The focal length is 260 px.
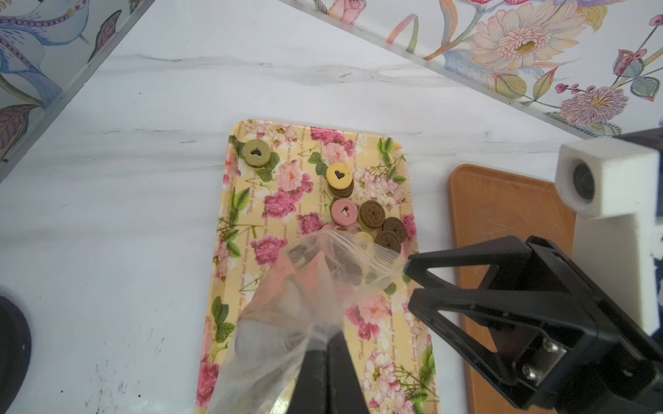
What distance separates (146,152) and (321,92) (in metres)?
0.215

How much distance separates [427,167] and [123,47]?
395 millimetres

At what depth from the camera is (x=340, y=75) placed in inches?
14.16

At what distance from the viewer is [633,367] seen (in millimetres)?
120

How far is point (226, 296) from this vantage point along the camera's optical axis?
24.0 centimetres

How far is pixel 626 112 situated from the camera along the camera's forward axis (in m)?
0.442

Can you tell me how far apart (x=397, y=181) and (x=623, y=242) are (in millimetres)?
206

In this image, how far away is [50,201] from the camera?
22.9 cm

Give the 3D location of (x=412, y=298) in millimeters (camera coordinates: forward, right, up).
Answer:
(170, 52, -54)

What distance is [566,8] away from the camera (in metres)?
0.337

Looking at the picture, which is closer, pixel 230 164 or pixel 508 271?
pixel 508 271

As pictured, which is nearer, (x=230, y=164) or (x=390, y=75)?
(x=230, y=164)

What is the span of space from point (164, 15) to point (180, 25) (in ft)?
0.079

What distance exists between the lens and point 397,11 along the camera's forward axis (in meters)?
0.391

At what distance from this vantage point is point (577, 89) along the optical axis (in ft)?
1.397

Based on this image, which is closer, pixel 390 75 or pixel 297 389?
pixel 297 389

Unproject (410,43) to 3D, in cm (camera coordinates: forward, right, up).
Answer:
(42.8, 13.2, 25.9)

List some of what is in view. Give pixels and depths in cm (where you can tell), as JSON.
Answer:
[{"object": "floral tray", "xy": [242, 209], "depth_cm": 26.7}, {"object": "ziploc bag", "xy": [305, 289]}]
